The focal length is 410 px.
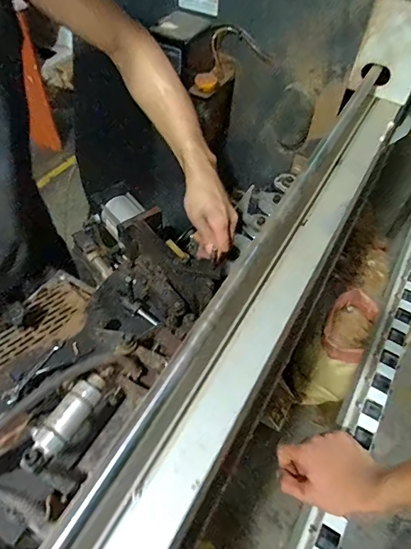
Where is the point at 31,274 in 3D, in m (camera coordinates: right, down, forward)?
(-0.337, 0.000, 0.796)

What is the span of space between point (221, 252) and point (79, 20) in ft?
1.301

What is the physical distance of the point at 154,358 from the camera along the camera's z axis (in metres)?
0.524

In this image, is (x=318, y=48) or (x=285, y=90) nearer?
(x=318, y=48)

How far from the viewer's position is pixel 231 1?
739 millimetres

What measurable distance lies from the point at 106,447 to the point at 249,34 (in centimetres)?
71.1

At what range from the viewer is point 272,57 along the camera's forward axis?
29.98 inches

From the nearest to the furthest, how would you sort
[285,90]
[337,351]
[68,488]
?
1. [68,488]
2. [285,90]
3. [337,351]

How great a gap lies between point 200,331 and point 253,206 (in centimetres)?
50.3

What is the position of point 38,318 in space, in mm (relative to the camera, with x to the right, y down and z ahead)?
(-309, 82, 758)

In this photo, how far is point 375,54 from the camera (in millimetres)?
673

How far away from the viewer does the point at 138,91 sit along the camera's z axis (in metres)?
0.673

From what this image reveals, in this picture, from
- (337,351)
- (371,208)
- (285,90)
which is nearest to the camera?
(285,90)

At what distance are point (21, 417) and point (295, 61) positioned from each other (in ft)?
2.312

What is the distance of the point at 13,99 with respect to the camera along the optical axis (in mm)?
657

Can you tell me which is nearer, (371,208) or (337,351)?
(337,351)

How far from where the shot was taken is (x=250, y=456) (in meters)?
1.377

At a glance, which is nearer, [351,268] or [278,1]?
[278,1]

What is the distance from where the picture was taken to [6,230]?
2.377 feet

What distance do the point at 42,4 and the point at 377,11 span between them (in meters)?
0.494

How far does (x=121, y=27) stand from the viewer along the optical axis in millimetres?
636

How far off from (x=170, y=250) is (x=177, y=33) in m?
0.387

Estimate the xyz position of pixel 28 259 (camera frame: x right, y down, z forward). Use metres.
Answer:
(-0.335, -0.028, 0.781)
